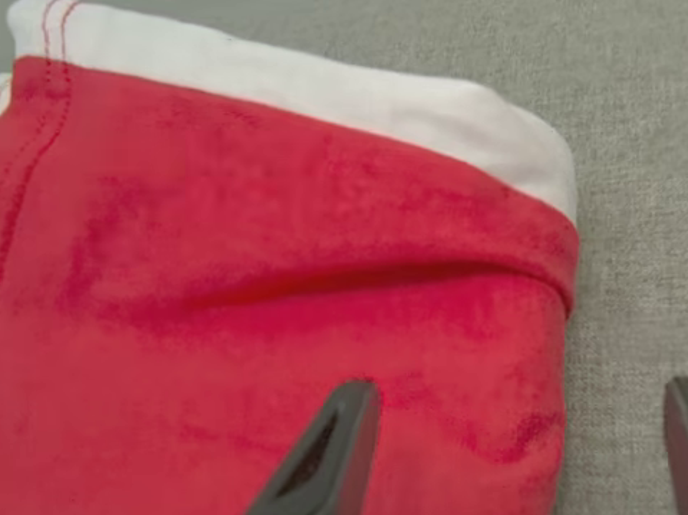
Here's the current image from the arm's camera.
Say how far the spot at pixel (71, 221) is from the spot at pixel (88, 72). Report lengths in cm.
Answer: 3.3 centimetres
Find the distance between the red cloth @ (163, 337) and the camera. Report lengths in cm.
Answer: 15.6 centimetres
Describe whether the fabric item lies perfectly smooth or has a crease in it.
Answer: It has a deep crease running across it.
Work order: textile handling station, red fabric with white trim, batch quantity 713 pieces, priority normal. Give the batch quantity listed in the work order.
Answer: 713 pieces
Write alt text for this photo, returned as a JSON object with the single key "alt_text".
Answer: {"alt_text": "Close-up of a creased red fabric item with a white edge on a grey woven surface, with gripper fingertips at the bottom and right."}
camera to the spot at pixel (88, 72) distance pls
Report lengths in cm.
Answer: 16.7 centimetres
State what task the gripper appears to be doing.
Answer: It seems to be handling or folding a piece of red and white fabric.
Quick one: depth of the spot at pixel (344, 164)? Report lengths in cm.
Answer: 14.2 centimetres
